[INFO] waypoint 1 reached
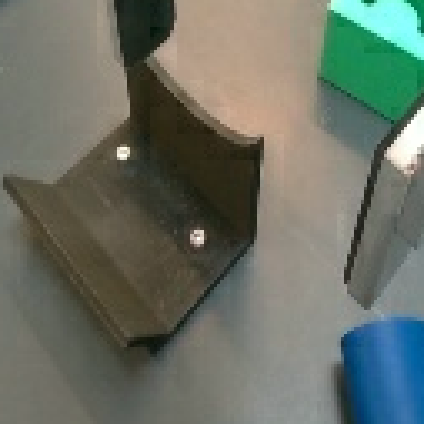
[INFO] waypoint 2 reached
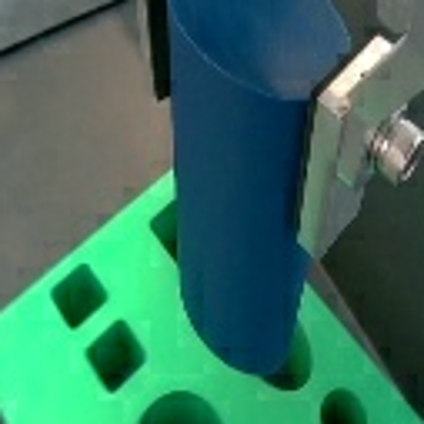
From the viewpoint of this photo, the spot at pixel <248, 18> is 13 centimeters away.
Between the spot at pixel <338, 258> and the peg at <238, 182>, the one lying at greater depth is the spot at pixel <338, 258>.
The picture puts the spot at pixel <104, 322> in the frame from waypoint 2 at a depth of 31 centimeters.
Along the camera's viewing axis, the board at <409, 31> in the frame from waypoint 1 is 36 centimeters out.
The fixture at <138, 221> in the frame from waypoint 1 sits 34 centimeters from the camera.
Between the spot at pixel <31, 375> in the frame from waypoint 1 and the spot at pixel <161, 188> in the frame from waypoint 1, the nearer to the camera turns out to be the spot at pixel <31, 375> in the frame from waypoint 1.
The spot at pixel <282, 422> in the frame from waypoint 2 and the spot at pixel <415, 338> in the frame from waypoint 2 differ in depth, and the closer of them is the spot at pixel <282, 422> in the frame from waypoint 2.
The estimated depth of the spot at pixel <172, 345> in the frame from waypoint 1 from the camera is 31 centimeters.
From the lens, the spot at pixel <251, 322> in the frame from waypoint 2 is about 17 centimeters away.
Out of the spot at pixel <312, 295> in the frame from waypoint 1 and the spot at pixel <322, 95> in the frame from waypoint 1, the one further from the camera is the spot at pixel <322, 95> in the frame from waypoint 1.
